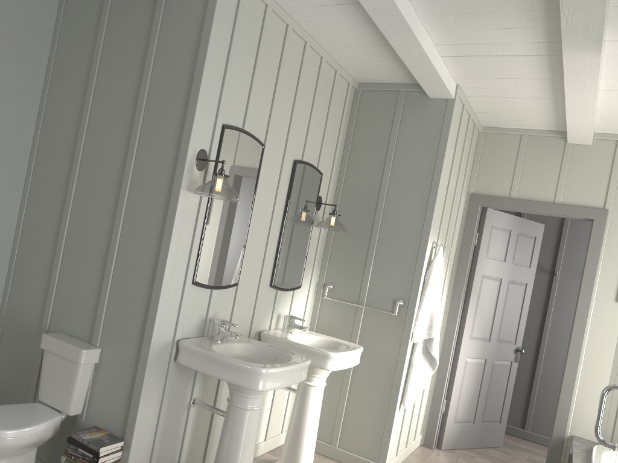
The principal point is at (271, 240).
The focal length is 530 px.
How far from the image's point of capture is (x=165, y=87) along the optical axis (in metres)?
2.66

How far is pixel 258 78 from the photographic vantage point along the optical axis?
293 cm

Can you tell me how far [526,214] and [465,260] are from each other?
4.91ft

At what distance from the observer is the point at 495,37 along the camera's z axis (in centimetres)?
287

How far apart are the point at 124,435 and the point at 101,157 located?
4.67 feet

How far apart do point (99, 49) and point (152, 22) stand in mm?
376

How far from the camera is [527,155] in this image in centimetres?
438

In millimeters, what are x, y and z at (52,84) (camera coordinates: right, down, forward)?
(-1273, -907, 3104)

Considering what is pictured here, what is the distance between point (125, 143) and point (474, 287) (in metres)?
3.18

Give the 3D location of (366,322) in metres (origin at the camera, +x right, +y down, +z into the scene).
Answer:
(0.68, 0.60, 3.86)

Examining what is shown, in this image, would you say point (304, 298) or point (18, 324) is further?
point (304, 298)

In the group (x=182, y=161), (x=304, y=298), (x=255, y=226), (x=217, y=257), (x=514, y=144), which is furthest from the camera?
(x=514, y=144)

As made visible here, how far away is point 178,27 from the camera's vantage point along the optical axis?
2656 millimetres

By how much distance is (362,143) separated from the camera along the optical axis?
401 cm

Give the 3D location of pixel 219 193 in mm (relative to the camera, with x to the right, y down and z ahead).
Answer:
(-242, -216, 2471)

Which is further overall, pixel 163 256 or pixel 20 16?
pixel 20 16

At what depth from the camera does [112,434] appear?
2559 millimetres

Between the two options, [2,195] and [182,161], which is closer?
[182,161]

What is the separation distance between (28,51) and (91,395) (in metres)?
1.94

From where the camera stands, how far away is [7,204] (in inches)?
121

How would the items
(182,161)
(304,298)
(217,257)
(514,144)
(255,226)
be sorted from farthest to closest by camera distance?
1. (514,144)
2. (304,298)
3. (255,226)
4. (217,257)
5. (182,161)

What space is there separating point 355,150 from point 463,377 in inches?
86.2

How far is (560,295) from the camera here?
531cm
